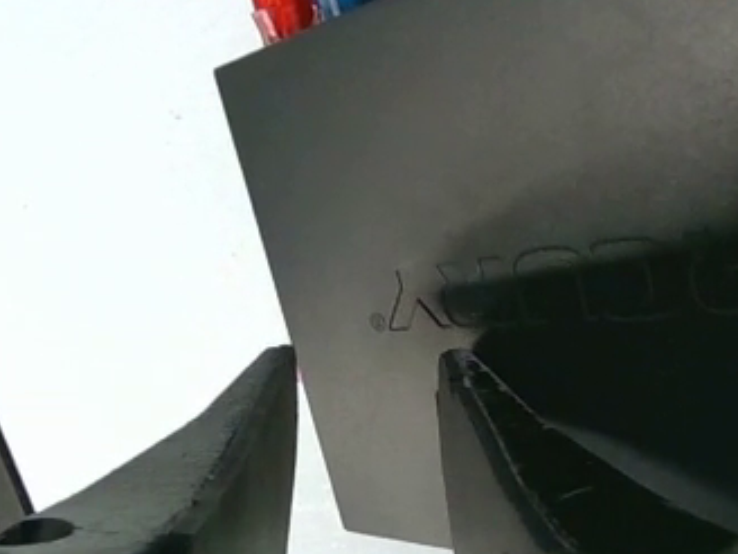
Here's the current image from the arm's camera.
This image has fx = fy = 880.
Distance, pixel [199, 311] to pixel [37, 257]? (in cm)
=> It's about 7.5 cm.
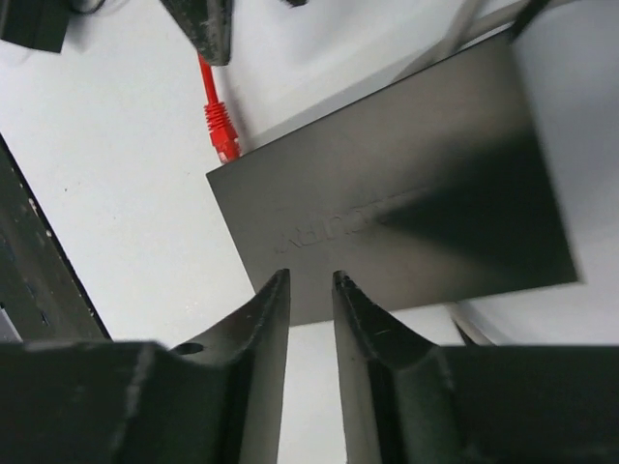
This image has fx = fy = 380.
Distance, pixel [362, 114] to pixel [577, 115]? (in cm)
=> It's about 9.4 cm.
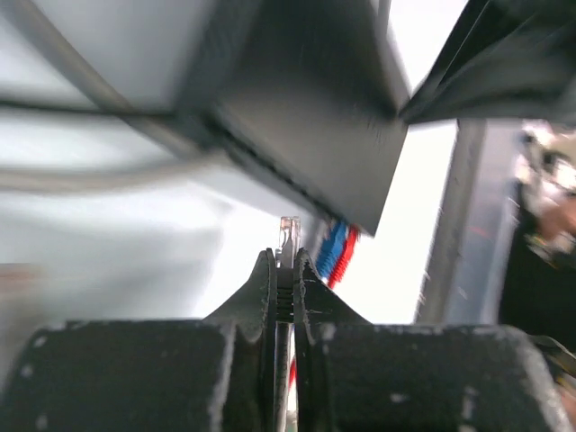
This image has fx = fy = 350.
Distance, pixel [85, 41] to pixel [85, 56]? (in cm)
=> It's about 0.4 cm.
